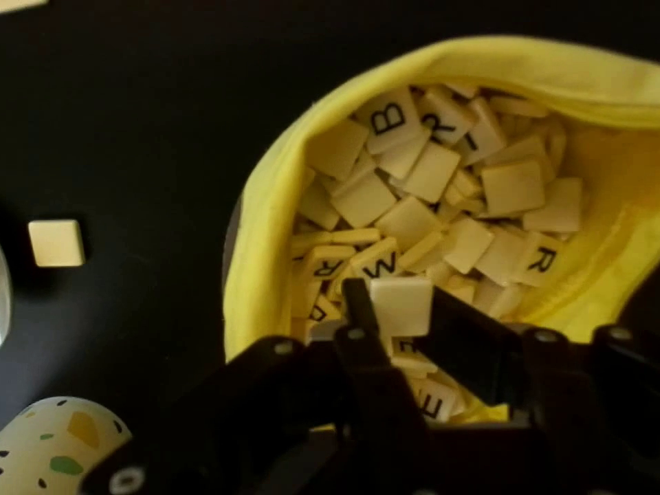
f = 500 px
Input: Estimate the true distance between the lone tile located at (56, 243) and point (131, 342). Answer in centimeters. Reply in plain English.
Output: Straight-line distance, the lone tile located at (56, 243) to point (131, 342): 5.2 cm.
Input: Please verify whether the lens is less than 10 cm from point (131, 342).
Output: No.
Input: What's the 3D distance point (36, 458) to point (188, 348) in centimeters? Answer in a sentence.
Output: Point (188, 348) lies at a distance from point (36, 458) of about 6.8 cm.
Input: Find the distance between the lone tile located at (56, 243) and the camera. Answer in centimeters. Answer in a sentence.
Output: The lone tile located at (56, 243) appears at a camera distance of 19.5 cm.
